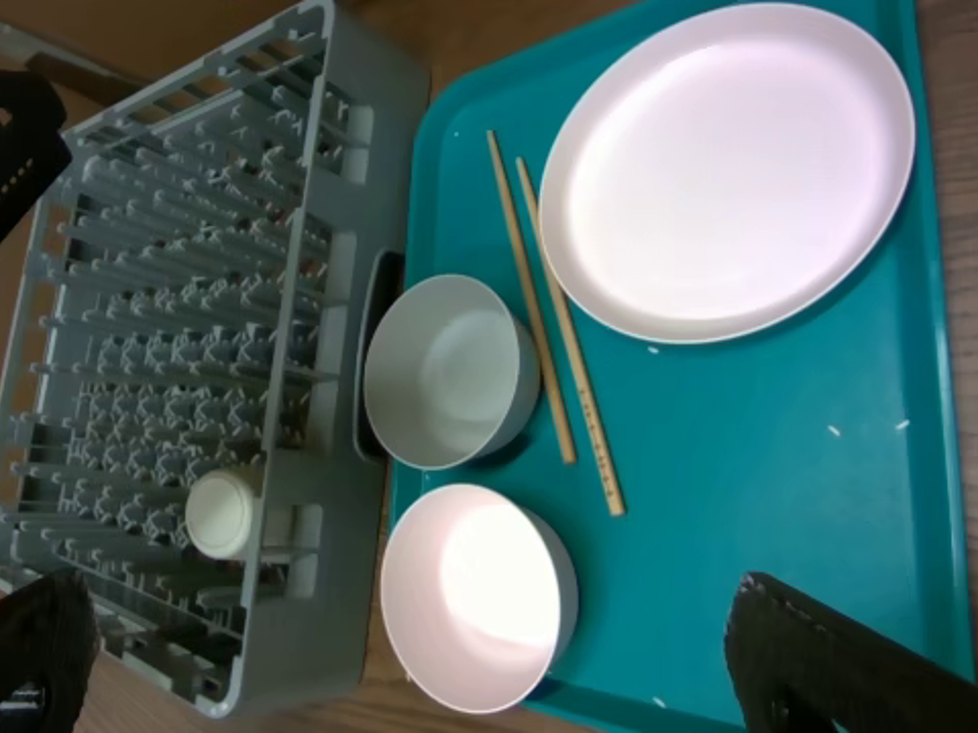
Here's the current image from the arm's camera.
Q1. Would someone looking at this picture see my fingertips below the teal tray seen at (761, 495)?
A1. Yes.

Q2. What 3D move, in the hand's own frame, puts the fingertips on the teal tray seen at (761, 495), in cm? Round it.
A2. Using the gripper's own axes, the move from the fingertips to the teal tray seen at (761, 495) is 17 centimeters right, 12 centimeters down and 19 centimeters forward.

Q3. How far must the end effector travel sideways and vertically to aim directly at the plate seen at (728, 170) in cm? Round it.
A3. 17 centimeters right and 2 centimeters up in the end effector's frame.

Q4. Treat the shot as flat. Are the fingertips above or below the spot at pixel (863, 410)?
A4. The fingertips appear below the spot at pixel (863, 410) in the shot.

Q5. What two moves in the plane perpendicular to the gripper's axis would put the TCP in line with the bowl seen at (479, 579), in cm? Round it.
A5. The alignment correction needed for the bowl seen at (479, 579) in the end effector's frame is 4 centimeters right and 22 centimeters down.

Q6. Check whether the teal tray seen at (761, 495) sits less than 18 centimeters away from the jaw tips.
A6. No

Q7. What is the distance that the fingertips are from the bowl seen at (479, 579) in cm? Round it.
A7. About 33 centimeters straight-line.

